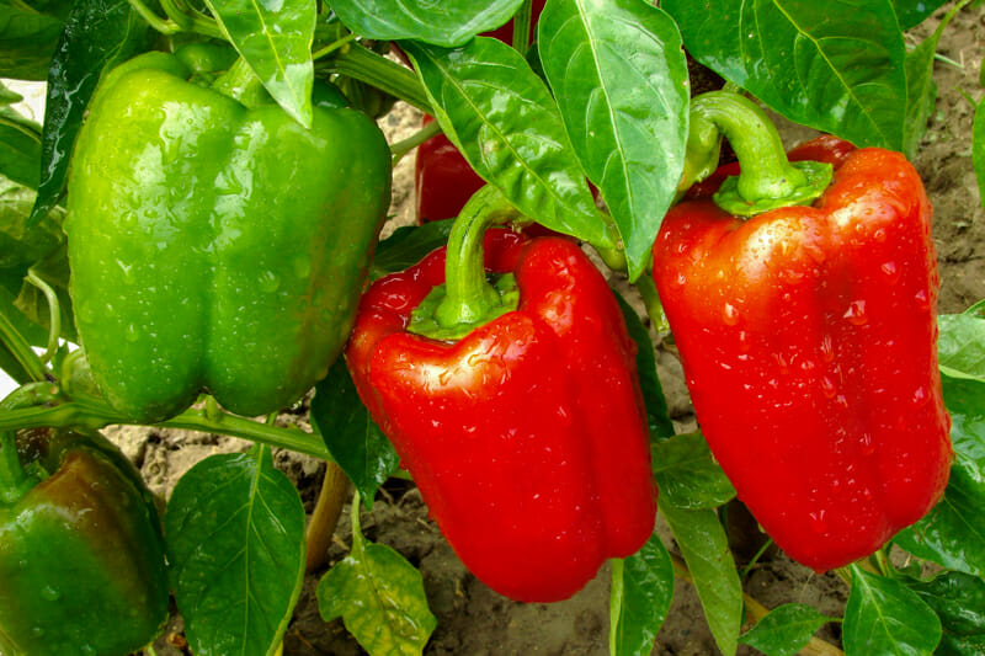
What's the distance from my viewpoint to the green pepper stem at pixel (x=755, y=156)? Somewhere near 337 mm.
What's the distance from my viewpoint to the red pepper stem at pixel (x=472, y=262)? Somewhere near 357 mm.
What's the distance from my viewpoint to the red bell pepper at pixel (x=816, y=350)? Somewhere near 336 mm.
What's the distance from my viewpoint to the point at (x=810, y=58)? Somewhere near 325 mm.
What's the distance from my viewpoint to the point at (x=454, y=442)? Somewhere near 350 mm.
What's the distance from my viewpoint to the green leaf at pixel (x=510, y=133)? Somewhere near 327 mm.
